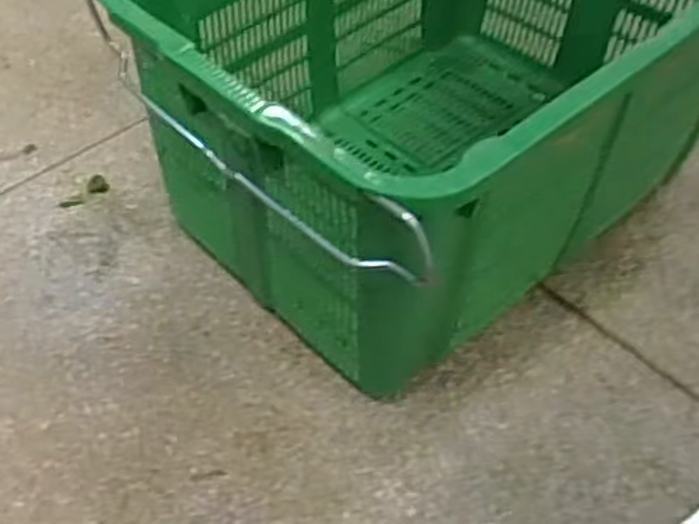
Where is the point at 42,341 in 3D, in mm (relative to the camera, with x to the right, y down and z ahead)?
(-366, 97, 1047)

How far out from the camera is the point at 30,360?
3.374 feet

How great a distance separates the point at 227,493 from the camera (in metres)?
0.945

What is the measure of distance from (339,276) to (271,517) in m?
0.260

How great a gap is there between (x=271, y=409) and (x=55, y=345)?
269mm

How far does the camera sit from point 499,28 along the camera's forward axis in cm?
141.4

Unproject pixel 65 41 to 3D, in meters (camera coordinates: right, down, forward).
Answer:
(-0.483, -0.375, 1.460)

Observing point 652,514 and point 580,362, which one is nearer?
point 652,514

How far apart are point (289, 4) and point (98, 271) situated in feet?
1.398

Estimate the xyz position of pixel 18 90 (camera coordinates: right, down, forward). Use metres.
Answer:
(-0.529, -0.274, 1.369)

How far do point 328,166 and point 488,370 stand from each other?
40.5 centimetres

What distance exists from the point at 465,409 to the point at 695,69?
0.476 meters

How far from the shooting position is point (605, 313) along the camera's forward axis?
3.704 ft

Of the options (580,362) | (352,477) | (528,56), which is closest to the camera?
(352,477)

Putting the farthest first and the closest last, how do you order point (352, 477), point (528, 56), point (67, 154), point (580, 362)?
point (528, 56)
point (67, 154)
point (580, 362)
point (352, 477)

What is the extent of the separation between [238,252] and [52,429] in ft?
0.963

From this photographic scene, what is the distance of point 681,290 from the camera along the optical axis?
1.167 metres

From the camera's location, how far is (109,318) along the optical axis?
1.077m

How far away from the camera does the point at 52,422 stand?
981 mm

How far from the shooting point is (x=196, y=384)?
1.029 m

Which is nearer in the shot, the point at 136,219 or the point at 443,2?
the point at 136,219

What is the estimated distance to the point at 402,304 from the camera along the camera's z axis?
0.888m

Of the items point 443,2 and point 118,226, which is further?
point 443,2
